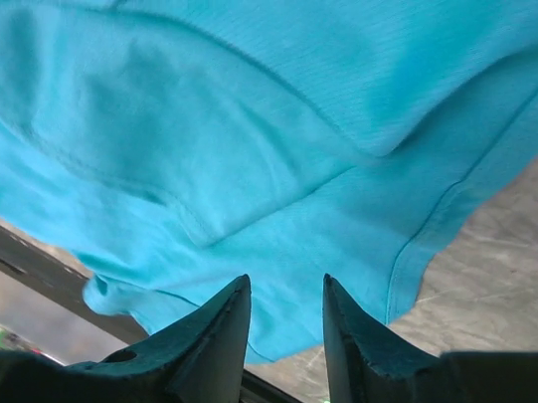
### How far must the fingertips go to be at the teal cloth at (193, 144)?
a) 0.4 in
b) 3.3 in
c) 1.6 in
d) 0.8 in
b)

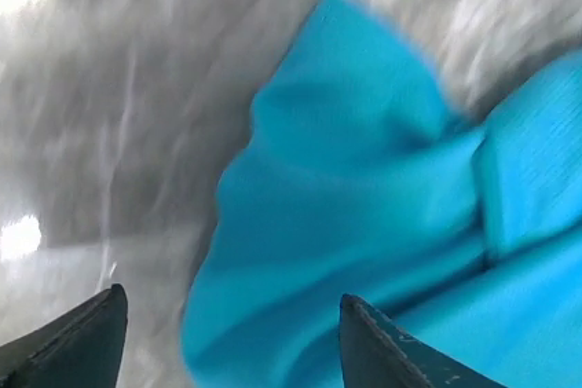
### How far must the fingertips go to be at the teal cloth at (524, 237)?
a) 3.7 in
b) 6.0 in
a)

